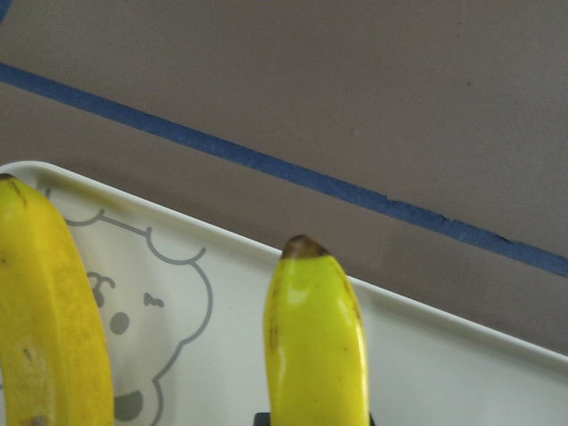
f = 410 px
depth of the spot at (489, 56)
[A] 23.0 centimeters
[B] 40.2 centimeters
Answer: A
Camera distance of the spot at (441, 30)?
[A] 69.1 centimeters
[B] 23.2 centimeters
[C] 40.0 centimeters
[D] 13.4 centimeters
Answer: B
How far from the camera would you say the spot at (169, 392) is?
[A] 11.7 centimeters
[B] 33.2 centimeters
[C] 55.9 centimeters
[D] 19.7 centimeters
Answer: D
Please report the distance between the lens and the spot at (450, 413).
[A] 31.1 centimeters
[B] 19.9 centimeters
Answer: B
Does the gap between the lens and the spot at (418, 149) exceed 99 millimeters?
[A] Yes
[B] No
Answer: A
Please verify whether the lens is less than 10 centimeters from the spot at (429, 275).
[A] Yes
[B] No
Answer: B
